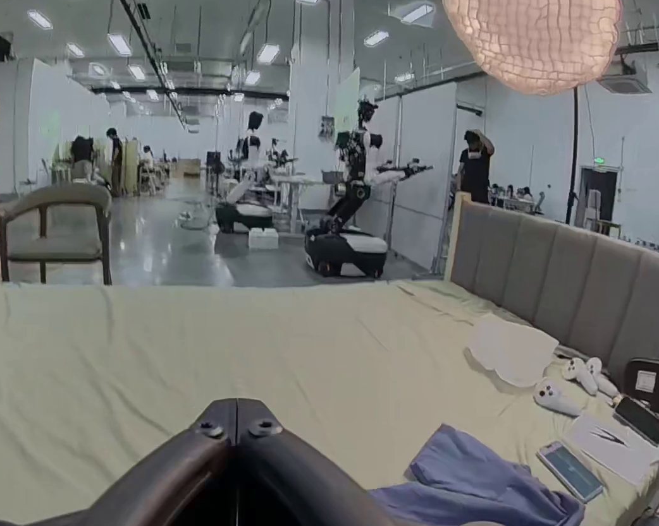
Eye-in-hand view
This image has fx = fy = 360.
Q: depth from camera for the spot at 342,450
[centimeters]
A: 55.0 cm
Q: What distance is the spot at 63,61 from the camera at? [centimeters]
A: 544.1 cm
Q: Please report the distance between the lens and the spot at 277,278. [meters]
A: 2.947 m
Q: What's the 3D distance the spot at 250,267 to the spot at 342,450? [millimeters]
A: 2710 mm
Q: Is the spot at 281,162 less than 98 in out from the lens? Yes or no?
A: no
